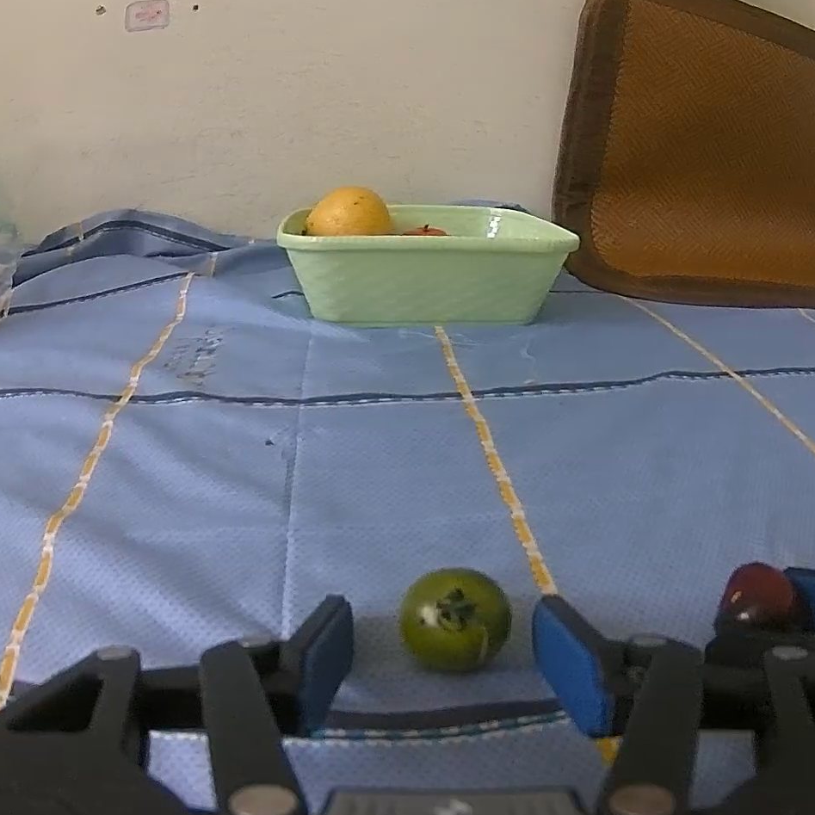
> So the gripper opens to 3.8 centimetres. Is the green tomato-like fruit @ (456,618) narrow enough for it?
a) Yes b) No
a) Yes
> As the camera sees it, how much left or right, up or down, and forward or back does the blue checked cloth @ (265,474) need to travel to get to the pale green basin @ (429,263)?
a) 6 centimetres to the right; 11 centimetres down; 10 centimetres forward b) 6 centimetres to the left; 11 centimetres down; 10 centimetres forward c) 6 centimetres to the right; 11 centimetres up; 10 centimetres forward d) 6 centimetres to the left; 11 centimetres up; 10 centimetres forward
c) 6 centimetres to the right; 11 centimetres up; 10 centimetres forward
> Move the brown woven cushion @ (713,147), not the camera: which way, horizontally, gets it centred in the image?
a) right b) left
b) left
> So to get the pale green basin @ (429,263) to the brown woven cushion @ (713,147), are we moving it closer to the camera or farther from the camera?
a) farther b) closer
a) farther
